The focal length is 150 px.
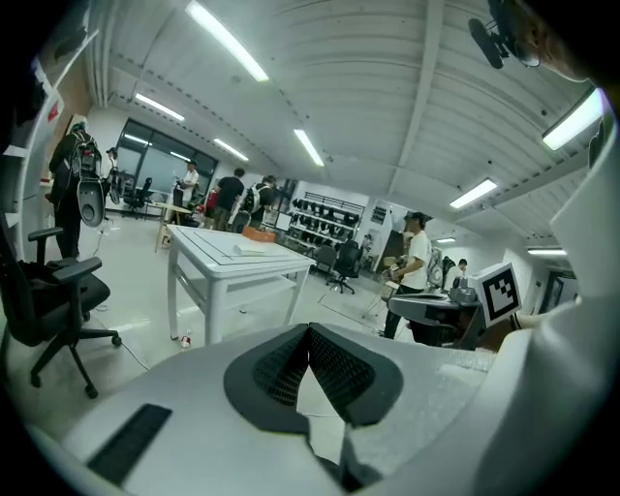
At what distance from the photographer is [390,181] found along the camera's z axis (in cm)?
323.2

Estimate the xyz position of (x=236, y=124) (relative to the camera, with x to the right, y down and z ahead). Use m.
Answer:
(-1.726, -2.986, 2.648)

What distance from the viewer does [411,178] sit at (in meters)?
2.709

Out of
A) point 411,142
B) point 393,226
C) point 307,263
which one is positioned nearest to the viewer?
point 307,263

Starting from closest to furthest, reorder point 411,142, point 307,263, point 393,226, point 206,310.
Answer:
point 206,310 < point 307,263 < point 411,142 < point 393,226

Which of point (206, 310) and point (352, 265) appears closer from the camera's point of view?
point (206, 310)

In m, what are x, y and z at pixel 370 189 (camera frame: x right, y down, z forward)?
(1.830, -1.788, 3.995)

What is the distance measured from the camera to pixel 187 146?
331.1 centimetres

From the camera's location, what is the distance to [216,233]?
84.0 cm

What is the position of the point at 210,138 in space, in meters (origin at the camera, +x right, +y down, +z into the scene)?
(-3.047, -3.451, 3.362)

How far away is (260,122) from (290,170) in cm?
245.1

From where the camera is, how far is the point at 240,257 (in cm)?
59.5

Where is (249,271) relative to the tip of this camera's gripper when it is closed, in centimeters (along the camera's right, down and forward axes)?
(-22.7, 3.0, 40.0)

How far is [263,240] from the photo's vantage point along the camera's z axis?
114.5 centimetres

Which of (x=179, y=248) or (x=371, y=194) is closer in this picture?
(x=179, y=248)

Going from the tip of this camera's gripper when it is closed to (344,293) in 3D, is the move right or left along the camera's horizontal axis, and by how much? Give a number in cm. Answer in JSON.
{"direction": "right", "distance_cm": 75.0}

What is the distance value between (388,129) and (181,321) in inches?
135.82

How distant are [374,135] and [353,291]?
3.188 m

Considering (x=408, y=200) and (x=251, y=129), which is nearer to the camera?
(x=251, y=129)

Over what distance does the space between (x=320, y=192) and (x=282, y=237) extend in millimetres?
2170

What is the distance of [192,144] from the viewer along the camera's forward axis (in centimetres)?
333.7

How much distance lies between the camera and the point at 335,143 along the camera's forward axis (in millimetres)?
2613

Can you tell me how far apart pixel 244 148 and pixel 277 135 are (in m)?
1.578

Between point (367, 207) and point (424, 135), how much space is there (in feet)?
8.585

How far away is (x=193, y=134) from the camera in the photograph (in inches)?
124.38

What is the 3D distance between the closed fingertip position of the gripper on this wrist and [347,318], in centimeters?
220.1

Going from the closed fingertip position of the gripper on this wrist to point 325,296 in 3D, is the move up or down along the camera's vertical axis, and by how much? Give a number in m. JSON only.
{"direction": "down", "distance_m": 0.805}
